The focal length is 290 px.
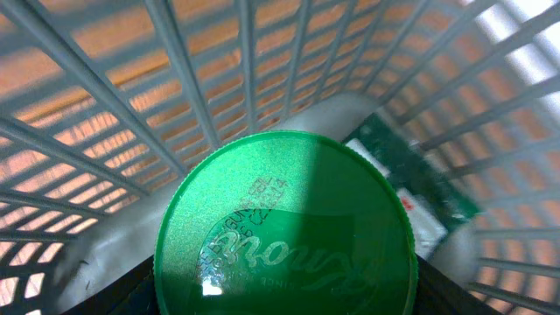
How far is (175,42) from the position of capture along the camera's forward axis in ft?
0.397

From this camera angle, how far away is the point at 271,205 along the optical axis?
0.231 ft

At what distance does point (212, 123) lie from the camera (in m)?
0.205

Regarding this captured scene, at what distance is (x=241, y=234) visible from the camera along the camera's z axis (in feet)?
0.229

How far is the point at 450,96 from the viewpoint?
23.5cm

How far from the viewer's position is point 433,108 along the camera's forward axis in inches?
10.04

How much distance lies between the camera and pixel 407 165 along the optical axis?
29.2 centimetres

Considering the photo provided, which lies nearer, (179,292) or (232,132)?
(179,292)

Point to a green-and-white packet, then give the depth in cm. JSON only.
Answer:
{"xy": [411, 189], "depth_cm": 28.7}

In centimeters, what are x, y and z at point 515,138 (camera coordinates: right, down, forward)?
(17.2, -1.4, 20.8)

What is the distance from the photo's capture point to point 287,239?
0.069m

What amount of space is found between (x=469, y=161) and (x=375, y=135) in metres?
0.087

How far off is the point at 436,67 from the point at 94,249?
331mm

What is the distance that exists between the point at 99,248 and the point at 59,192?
0.100 metres

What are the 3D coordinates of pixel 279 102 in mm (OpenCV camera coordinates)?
(-2, -46, 238)

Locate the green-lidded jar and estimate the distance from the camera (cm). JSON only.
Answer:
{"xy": [284, 232], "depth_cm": 6.9}

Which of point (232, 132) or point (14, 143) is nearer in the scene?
point (14, 143)

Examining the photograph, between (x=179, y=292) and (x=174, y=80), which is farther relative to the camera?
(x=174, y=80)

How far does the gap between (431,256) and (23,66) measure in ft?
1.042
